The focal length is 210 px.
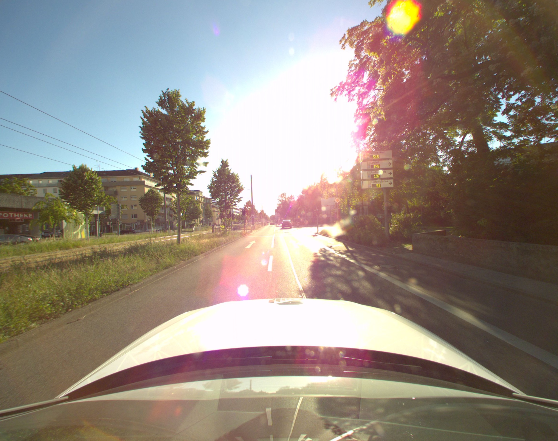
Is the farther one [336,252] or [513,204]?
[336,252]

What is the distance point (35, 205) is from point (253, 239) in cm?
3102

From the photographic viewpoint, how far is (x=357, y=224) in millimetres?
18126

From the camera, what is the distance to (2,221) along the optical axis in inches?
1275

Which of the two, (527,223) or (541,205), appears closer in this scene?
(527,223)

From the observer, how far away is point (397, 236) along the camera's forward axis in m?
13.2

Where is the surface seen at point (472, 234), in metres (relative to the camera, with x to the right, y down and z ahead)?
(6.26, 0.50, 6.88)

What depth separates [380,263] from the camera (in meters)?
7.34

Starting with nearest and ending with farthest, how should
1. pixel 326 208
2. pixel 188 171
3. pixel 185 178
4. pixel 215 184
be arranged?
pixel 185 178, pixel 188 171, pixel 215 184, pixel 326 208

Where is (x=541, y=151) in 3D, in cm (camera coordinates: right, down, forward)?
(914, -237, 739)

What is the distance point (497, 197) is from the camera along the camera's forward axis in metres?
6.26

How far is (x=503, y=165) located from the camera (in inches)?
299

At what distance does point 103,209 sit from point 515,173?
59.0 metres

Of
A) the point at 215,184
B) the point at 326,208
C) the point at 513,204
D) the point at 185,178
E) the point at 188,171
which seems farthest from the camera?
the point at 326,208

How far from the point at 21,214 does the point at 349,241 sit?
45.6 meters

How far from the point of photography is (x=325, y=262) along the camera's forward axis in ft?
24.8

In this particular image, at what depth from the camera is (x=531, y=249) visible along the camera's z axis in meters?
4.66

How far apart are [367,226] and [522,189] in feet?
28.8

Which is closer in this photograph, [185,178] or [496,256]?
[496,256]

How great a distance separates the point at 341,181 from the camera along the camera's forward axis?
2486 centimetres

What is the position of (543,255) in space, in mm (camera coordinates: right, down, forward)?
(5579, 768, 4480)

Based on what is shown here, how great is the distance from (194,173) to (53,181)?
273ft

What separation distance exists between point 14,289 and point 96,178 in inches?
820
